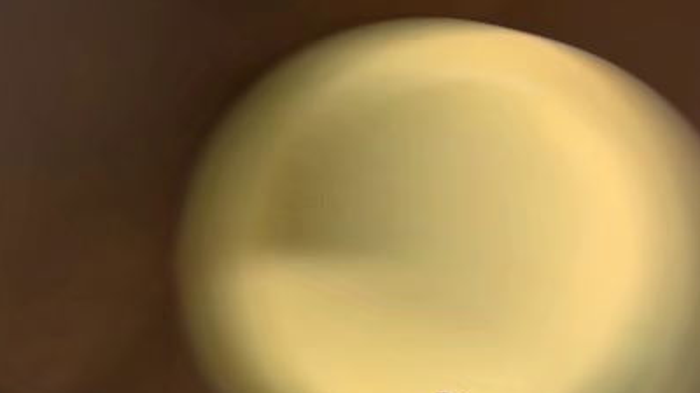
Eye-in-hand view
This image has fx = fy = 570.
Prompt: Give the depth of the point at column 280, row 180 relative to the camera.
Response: About 27.1 cm

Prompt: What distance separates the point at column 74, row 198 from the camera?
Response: About 28.2 cm

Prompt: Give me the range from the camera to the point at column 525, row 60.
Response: About 27.4 cm

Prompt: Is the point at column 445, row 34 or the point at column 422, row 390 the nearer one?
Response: The point at column 422, row 390

